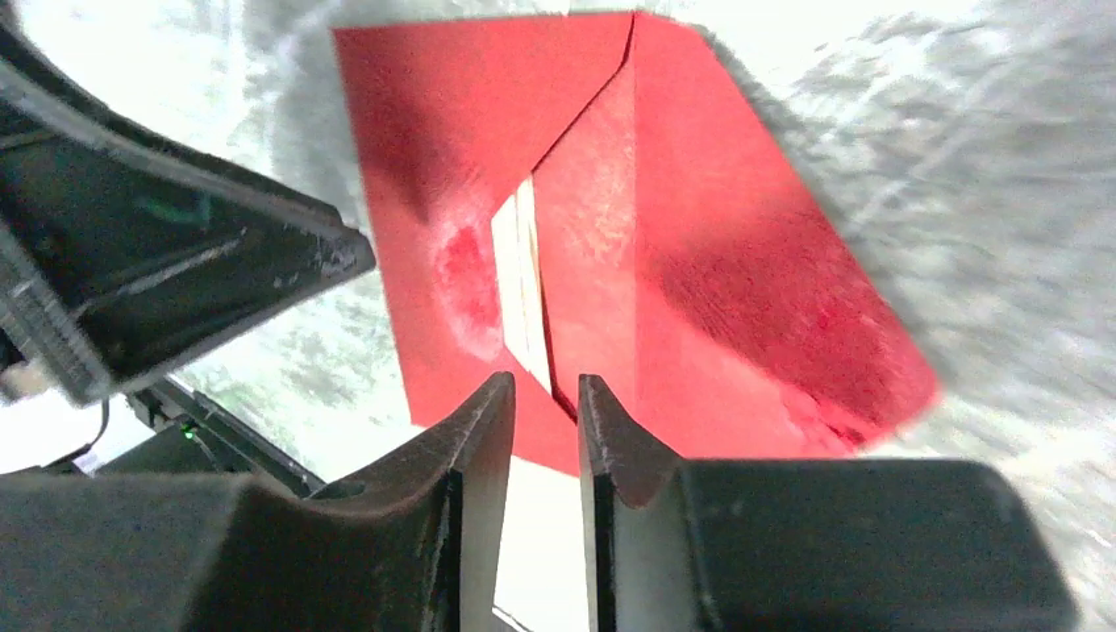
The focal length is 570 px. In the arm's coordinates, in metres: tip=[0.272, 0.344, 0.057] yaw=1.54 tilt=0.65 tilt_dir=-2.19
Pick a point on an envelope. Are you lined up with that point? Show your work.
Envelope: pixel (703, 299)
Where the gripper would land if lowered vertically: (626, 311)
Offset right in the picture: about 0.026 m
Offset up in the picture: about 0.014 m
Picture right, in the arm's axes = (cos(yaw), sin(yaw)) = (cos(1.54), sin(1.54)) = (0.031, 1.000)
Picture up, in the arm's axes = (-sin(yaw), cos(yaw)) = (-1.000, 0.031)
Move = offset right * picture right + offset up * picture up = 0.026 * (0.031, 1.000) + 0.014 * (-1.000, 0.031) = (-0.013, 0.026) m
Goal = tip + move = (0.272, 0.344) + (-0.013, 0.026) = (0.259, 0.370) m
Distance to move = sqrt((-0.013)^2 + 0.026^2) = 0.029 m
Lined up (within 0.02 m)? 0.029 >= 0.02, so no
